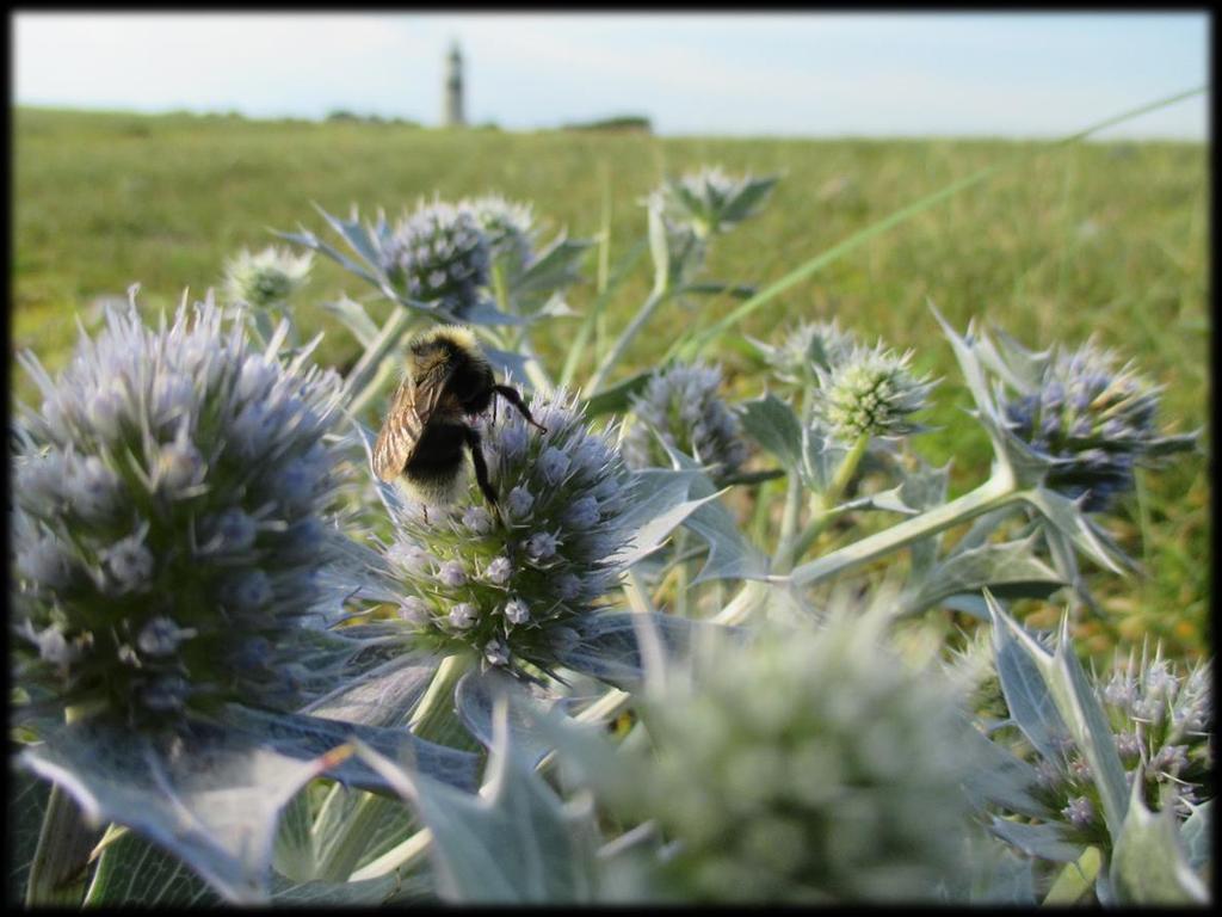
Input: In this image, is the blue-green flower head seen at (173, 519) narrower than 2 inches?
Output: Yep.
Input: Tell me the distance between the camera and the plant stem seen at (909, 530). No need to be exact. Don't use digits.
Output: Five inches.
